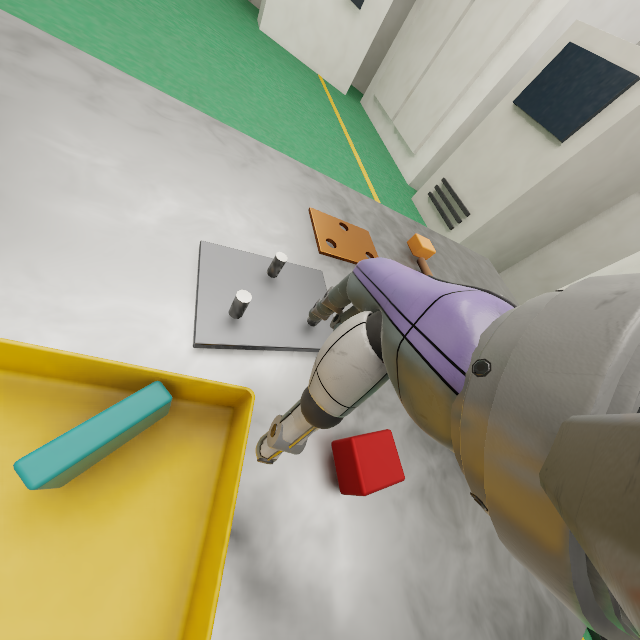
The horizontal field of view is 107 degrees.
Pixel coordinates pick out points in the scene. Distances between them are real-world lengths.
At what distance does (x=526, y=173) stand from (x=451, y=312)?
388.0 centimetres

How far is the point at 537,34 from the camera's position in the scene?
2915 millimetres

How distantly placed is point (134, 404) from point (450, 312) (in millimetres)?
184

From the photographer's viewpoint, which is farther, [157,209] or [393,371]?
[157,209]

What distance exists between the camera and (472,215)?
3156 mm

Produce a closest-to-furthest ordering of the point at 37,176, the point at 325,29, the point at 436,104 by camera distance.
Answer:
1. the point at 37,176
2. the point at 436,104
3. the point at 325,29

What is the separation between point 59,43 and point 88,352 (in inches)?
19.58

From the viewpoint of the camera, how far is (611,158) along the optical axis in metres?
2.50

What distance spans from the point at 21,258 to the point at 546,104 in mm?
4254

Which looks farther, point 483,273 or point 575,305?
point 483,273

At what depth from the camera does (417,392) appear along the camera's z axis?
0.07 m

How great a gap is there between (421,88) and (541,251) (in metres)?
3.52

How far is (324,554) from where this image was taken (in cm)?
20.9

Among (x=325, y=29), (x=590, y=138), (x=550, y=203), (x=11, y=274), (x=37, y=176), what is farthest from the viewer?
(x=325, y=29)

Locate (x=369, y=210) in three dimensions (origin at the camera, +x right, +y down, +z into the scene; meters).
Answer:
(0.134, -0.295, 0.641)

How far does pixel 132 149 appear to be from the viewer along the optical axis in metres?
0.32

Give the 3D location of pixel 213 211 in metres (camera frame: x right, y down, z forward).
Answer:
(-0.154, -0.156, 0.343)

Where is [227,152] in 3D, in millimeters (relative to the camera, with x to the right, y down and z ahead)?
(-168, -305, 432)

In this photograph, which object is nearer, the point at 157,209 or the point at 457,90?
the point at 157,209

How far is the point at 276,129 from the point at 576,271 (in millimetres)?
4463

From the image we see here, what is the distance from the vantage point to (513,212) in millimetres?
2938

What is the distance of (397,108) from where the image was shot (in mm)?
4692

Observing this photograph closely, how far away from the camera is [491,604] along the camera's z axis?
0.877 feet
